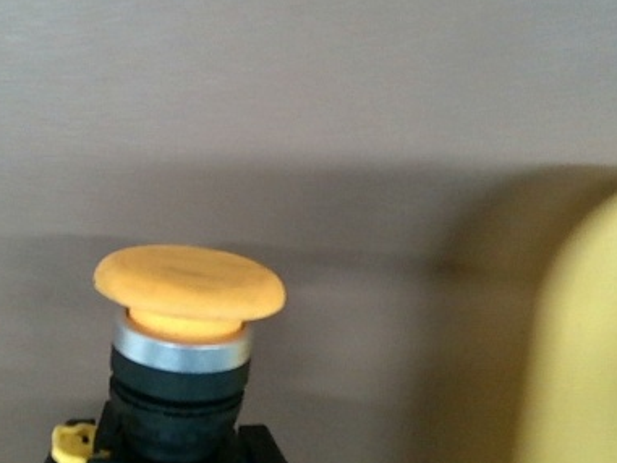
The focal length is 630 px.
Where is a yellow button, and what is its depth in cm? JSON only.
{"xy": [185, 293], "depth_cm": 12.4}
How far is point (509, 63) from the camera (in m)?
0.162
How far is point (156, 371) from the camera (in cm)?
12.2
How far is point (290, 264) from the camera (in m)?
0.174
